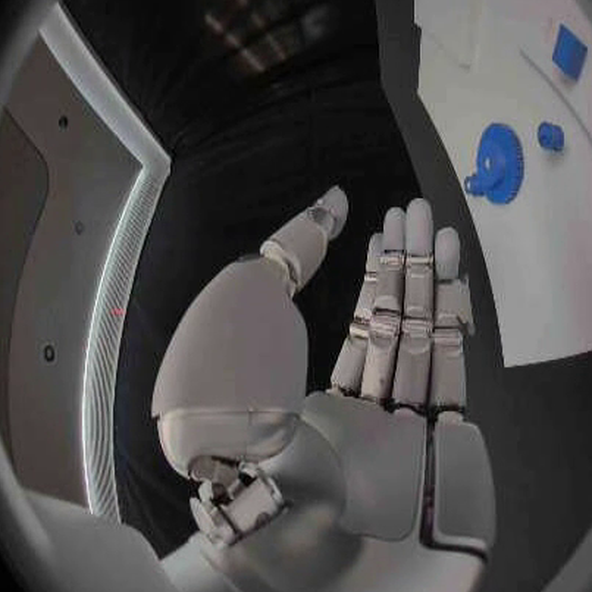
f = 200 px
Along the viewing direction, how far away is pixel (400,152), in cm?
That's 71.6 cm.
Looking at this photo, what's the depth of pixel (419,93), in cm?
21.7 cm from the camera.
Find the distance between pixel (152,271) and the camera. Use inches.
46.5 in, roughly.
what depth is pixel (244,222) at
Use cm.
That's 93.1 cm.
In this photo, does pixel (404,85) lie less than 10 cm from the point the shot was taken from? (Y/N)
N.
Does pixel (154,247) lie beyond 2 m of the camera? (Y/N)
N.
